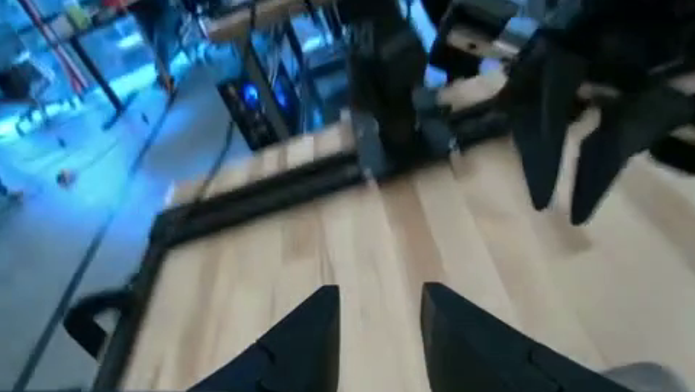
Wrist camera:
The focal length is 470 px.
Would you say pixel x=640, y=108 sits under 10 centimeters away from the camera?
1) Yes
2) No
2

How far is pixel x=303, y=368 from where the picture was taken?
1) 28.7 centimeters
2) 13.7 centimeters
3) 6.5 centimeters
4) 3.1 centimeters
3

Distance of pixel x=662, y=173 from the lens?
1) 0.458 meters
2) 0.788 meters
1

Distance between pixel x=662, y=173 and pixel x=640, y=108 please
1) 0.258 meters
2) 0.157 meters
1

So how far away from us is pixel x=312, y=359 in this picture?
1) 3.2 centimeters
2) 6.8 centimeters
2

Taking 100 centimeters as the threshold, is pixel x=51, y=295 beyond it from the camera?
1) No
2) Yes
2

